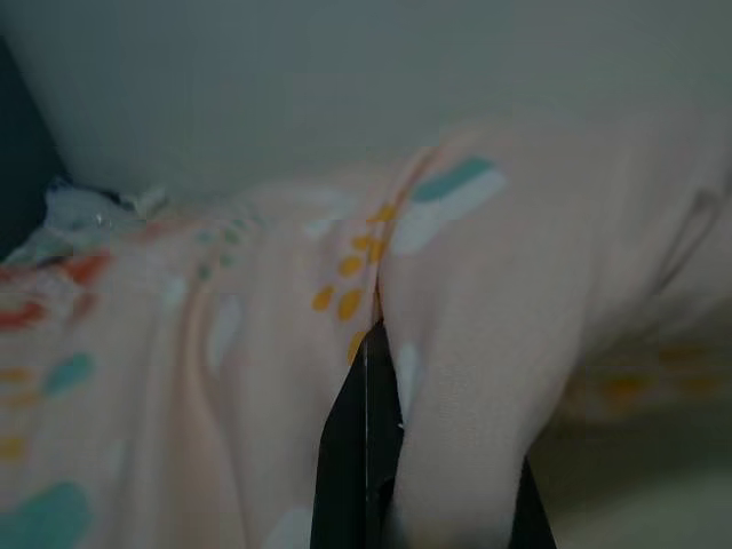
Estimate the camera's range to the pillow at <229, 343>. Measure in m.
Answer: 0.125 metres.
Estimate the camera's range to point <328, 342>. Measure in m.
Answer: 0.116 metres.
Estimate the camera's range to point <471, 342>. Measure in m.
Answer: 0.074 metres.
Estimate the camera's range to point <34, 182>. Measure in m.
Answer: 0.915 metres.
